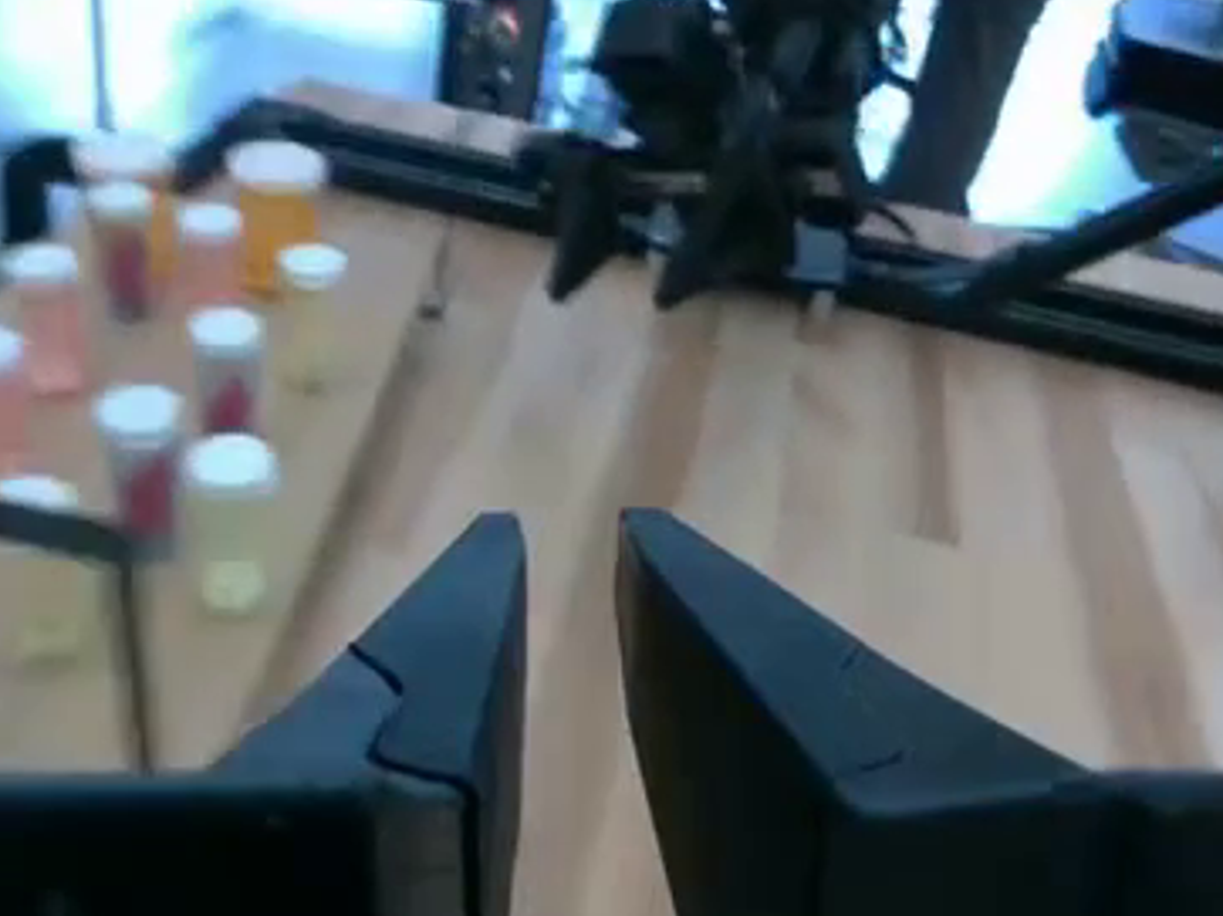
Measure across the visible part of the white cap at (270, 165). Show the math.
True span ≈ 4.6 cm
Edges: (228, 165), (326, 165)
Span in pixels = 326 - 228 = 98 px
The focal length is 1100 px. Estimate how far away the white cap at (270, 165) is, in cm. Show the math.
Depth = focal length × true span / span in pixels = 1100 × 4.6 / 98 = 51.6 cm
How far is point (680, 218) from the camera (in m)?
0.556
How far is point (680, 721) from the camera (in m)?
0.083
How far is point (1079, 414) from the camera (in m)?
0.623
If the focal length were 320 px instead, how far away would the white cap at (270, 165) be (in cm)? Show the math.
Depth = focal length × true span / span in pixels = 320 × 4.6 / 98 = 15.0 cm
